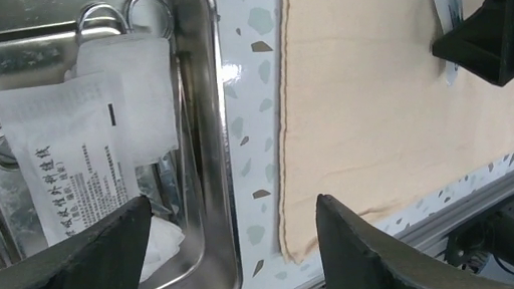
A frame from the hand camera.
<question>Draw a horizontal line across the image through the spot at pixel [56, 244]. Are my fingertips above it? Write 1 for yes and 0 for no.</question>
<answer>1.</answer>
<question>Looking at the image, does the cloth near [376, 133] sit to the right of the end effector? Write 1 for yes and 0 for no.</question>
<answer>1</answer>
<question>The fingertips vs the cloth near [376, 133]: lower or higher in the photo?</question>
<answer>Lower.</answer>
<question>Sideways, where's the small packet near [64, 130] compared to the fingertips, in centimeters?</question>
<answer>Left: 8.7 centimetres.</answer>
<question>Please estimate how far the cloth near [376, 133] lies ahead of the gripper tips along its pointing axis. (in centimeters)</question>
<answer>16.6 centimetres.</answer>
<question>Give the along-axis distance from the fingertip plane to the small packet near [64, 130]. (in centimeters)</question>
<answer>5.2 centimetres.</answer>
